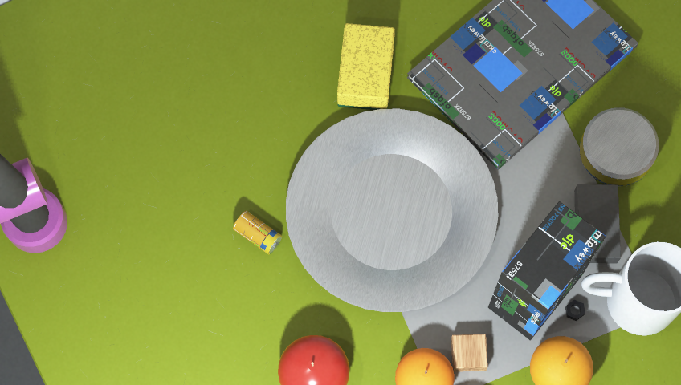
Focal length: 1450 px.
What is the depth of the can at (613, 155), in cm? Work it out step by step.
Real size: about 8.9 cm
Endpoints: (601, 181), (636, 111)
Apparent size = sqrt((636 - 601)^2 + (181 - 111)^2) = 78 px
Distance from the camera = focal length * real size / apparent size = 1450 * 8.9 / 78 = 165.4 cm
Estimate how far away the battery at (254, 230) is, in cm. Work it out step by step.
Real size: about 5.3 cm
Endpoints: (237, 218), (276, 246)
Apparent size = sqrt((276 - 237)^2 + (246 - 218)^2) = 48 px
Distance from the camera = focal length * real size / apparent size = 1450 * 5.3 / 48 = 160.1 cm
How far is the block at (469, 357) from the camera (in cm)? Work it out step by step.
Real size: about 3.9 cm
Endpoints: (468, 335), (470, 371)
Apparent size = sqrt((470 - 468)^2 + (371 - 335)^2) = 36 px
Distance from the camera = focal length * real size / apparent size = 1450 * 3.9 / 36 = 157.1 cm
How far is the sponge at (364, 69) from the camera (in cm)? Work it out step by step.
Real size: about 9.6 cm
Endpoints: (361, 109), (369, 26)
Apparent size = sqrt((369 - 361)^2 + (109 - 26)^2) = 83 px
Distance from the camera = focal length * real size / apparent size = 1450 * 9.6 / 83 = 167.7 cm
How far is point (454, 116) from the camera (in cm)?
166.1
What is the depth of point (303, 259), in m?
1.61
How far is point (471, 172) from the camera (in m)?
1.64
